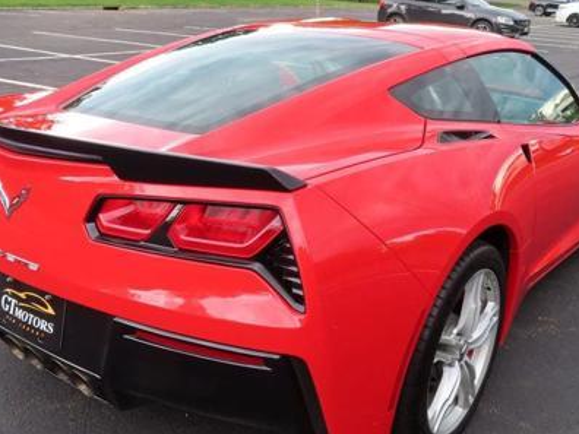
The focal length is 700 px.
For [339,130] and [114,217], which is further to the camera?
[339,130]

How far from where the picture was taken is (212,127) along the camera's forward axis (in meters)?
2.26

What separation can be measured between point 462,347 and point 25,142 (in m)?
1.58

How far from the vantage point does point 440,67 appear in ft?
9.03

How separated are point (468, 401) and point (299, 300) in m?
1.12

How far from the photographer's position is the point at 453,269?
7.20 feet

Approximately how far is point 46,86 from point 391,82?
7852mm

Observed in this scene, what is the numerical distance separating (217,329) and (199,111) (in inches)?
37.3

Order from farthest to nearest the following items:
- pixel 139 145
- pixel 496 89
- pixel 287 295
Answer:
pixel 496 89 > pixel 139 145 > pixel 287 295

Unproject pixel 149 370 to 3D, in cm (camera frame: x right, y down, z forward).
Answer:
(-38, 41, 187)

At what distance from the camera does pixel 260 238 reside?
5.78 feet

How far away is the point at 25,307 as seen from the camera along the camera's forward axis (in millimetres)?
2107

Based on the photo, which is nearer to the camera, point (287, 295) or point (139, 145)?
point (287, 295)

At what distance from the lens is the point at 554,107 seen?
3.46 meters

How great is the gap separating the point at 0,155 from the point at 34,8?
24579mm

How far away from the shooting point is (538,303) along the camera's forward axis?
3.68 meters

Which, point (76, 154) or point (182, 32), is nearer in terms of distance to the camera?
point (76, 154)

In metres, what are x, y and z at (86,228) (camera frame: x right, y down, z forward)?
(-0.55, 0.03, 1.91)

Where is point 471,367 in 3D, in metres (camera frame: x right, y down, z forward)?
(0.68, 0.56, 2.56)

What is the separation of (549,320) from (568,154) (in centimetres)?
87

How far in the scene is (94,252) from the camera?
189 cm

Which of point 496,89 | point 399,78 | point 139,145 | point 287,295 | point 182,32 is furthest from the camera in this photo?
point 182,32

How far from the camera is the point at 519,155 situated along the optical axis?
8.92 ft
